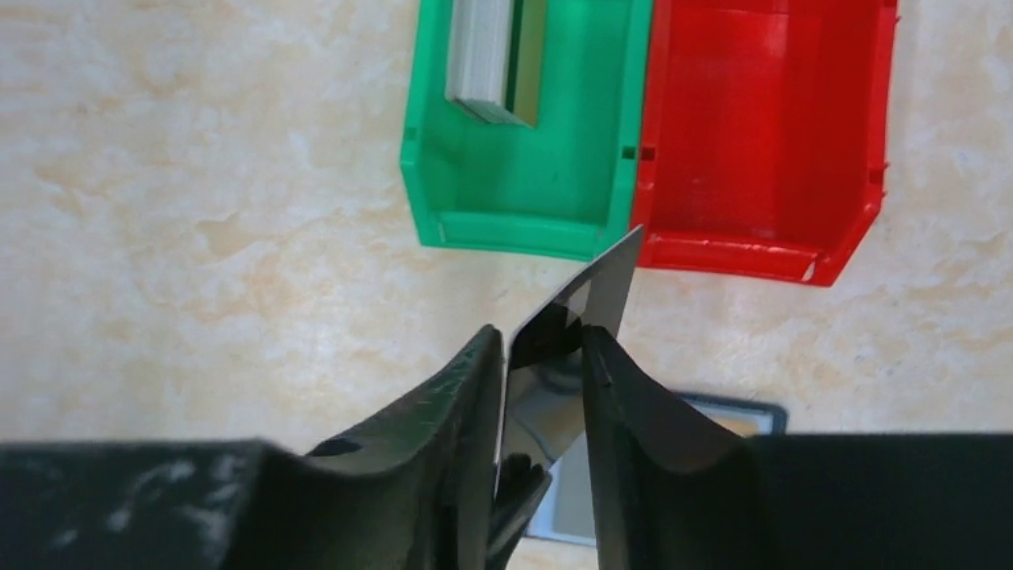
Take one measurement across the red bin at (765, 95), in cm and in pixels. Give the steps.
Real span ≈ 11.8 cm
Edge pixels: (646, 89), (886, 114)
Span in pixels = √((886 − 646)² + (114 − 89)²) = 241 px
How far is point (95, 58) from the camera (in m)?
0.385
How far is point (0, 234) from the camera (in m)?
0.384
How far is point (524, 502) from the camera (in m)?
0.154
